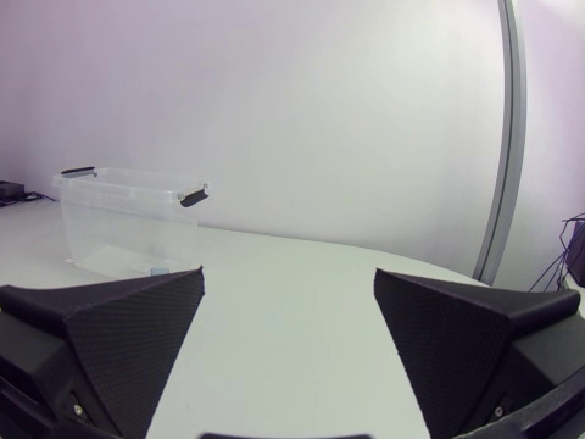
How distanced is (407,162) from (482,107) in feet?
1.18

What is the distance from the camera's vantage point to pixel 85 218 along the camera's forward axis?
384 mm

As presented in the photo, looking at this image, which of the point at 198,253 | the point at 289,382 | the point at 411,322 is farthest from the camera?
the point at 198,253

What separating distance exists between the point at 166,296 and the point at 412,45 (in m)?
0.91

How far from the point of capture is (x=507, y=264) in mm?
851

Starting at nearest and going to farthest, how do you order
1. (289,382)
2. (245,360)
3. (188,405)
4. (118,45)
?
(188,405) < (289,382) < (245,360) < (118,45)

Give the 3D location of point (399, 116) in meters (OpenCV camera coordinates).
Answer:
(0.315, -0.301, 0.735)

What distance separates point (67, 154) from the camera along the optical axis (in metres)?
0.75

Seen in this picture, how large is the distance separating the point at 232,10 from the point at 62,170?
2.710 feet

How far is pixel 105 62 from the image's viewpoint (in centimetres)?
67.2

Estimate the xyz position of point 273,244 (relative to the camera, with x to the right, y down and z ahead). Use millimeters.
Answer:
(-50, 66, 732)

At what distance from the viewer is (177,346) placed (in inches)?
3.11

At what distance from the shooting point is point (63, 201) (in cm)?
37.6

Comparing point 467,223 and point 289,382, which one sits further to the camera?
point 467,223

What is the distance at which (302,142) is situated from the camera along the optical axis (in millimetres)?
756

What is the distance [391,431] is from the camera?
0.696 ft

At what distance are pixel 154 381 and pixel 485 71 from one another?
1.09 m

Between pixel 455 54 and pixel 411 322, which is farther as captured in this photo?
pixel 455 54

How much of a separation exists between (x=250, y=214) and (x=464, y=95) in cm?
79.2

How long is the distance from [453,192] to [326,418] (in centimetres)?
80.1

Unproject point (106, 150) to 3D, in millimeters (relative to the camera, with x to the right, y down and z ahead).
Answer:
(-619, -221, 752)

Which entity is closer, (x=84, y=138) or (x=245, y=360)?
(x=245, y=360)

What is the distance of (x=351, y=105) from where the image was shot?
0.73m
